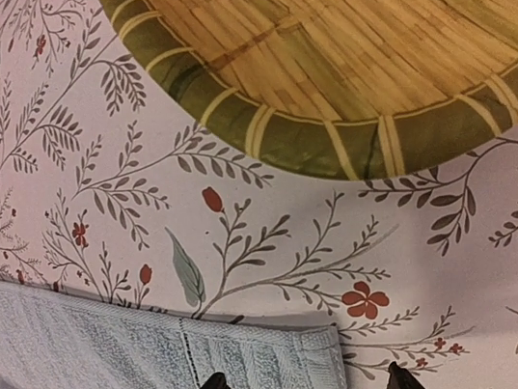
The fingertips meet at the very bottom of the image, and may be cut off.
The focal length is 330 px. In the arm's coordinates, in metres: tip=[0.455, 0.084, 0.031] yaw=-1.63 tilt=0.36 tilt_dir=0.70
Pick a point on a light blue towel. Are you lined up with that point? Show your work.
Light blue towel: at (95, 375)
Where the gripper would land: (320, 360)
Offset right in the picture ≈ -0.143 m
Offset up in the picture ≈ -0.053 m
Picture right, in the arm's axes = (cos(yaw), sin(yaw)) = (cos(-1.63), sin(-1.63)) = (-0.059, -0.998)
Picture up, in the arm's axes = (-sin(yaw), cos(yaw)) = (0.998, -0.059)
Move = offset right × picture right + offset up × picture up = -0.143 × (-0.059, -0.998) + (-0.053) × (0.998, -0.059) = (-0.044, 0.146) m
Goal = tip + move = (0.455, 0.084) + (-0.044, 0.146) = (0.411, 0.230) m
Distance to move = √((-0.044)² + 0.146²) = 0.152 m
Lined up (within 0.02 m)? 0.152 ≥ 0.02, so no
